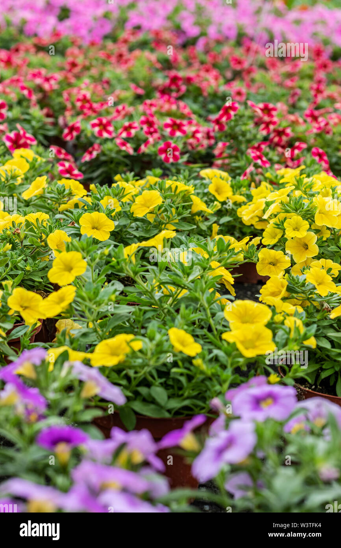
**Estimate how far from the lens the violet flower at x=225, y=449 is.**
About 0.433m.

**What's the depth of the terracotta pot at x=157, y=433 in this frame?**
About 0.563m.

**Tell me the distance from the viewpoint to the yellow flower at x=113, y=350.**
About 0.527m.

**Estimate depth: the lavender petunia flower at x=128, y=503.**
About 0.398m.

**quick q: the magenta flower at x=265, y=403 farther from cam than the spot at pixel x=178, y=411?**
Nope.

